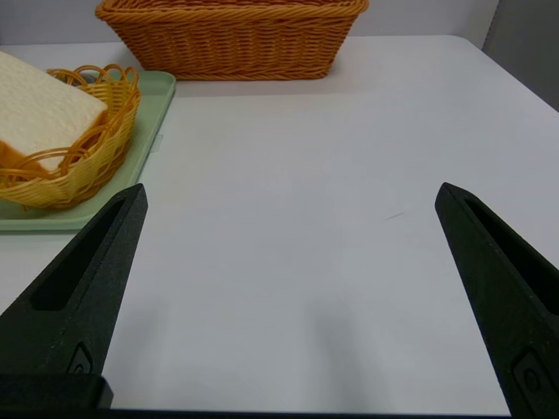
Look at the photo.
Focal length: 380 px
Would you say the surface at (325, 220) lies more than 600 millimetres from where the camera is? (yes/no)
No.
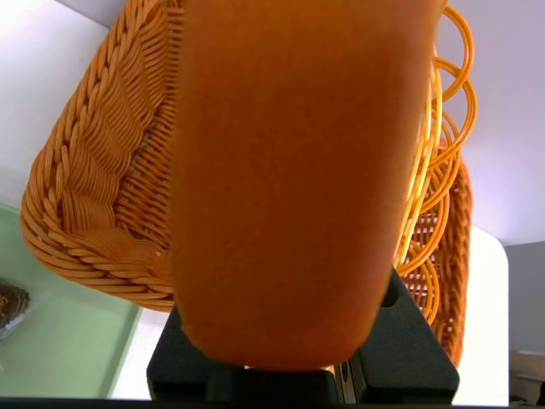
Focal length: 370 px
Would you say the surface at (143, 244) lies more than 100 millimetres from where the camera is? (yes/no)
Yes.
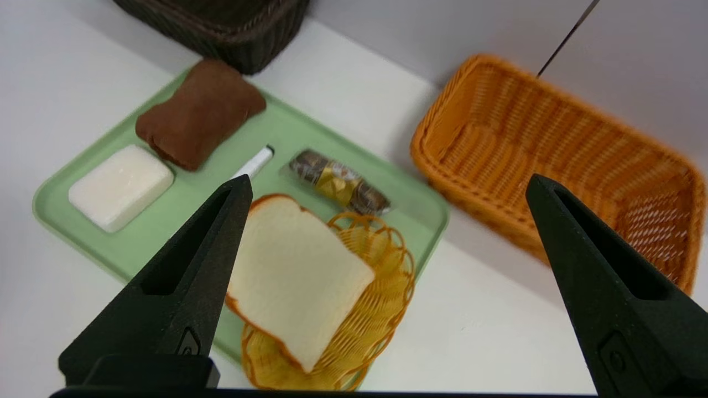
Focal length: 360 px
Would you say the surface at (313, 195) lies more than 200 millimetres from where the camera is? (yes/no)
Yes.
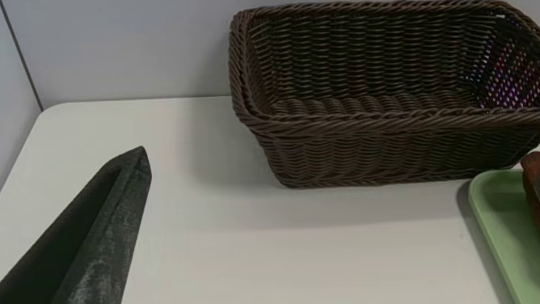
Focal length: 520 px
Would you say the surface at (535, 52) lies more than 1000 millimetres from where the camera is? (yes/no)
No.
